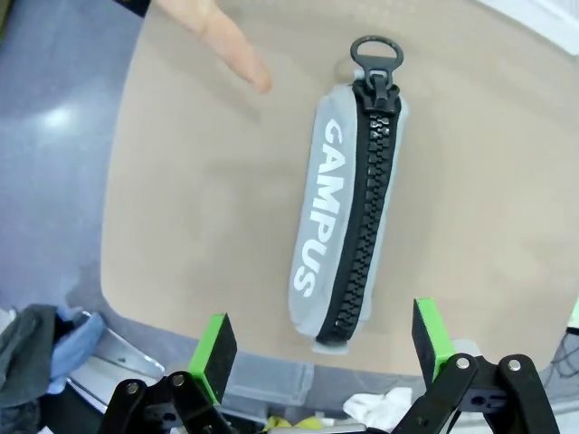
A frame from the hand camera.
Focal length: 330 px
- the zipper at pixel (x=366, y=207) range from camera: 20.7 centimeters
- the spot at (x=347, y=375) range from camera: 130.8 centimeters
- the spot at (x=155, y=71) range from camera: 28.2 centimeters
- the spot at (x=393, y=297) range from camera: 31.8 centimeters
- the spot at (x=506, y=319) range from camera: 32.2 centimeters
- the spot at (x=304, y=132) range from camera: 29.2 centimeters
